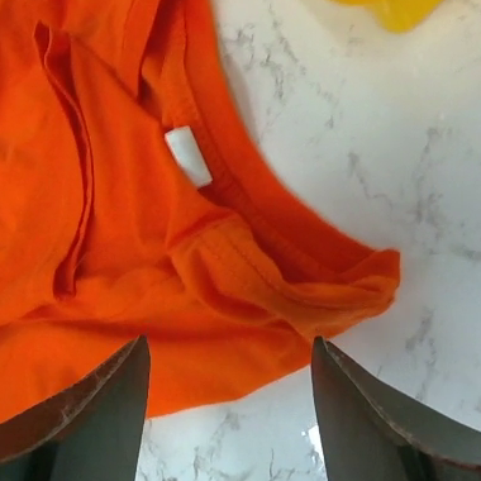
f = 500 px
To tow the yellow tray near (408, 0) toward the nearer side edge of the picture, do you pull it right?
Yes
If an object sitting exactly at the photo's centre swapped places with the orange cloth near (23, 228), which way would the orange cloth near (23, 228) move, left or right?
Right
